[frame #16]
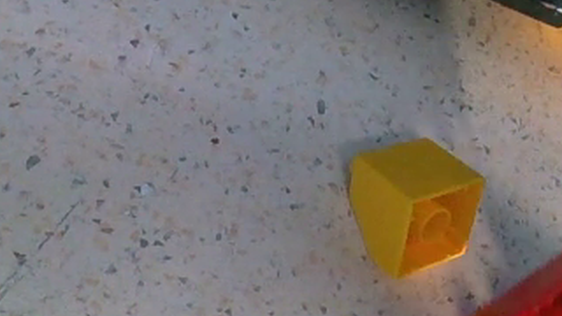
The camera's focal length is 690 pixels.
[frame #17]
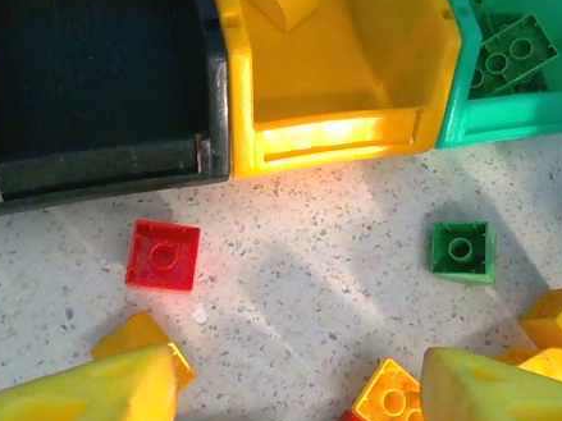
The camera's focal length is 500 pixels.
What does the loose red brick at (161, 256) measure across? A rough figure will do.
Roughly 3 centimeters.
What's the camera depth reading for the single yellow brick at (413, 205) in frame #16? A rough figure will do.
Roughly 21 centimeters.
